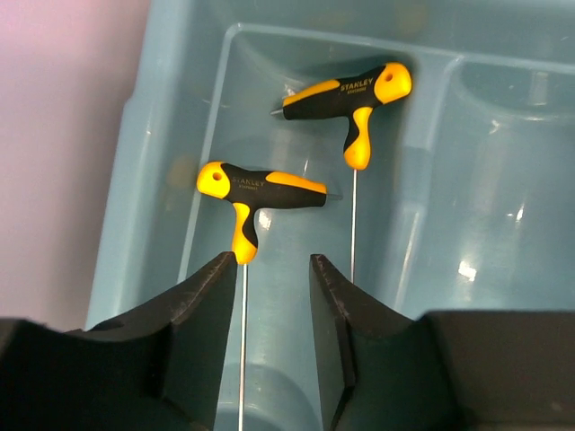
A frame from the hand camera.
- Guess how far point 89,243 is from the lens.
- 8.0 in.
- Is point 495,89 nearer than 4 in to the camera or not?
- No.
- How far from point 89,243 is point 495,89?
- 9.6 in.
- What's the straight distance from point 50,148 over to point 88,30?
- 2.5 in.
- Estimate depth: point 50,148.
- 6.6 in.
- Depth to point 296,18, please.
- 6.9 in.
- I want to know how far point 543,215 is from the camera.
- 7.7 in.
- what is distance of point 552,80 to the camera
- 6.9 in.
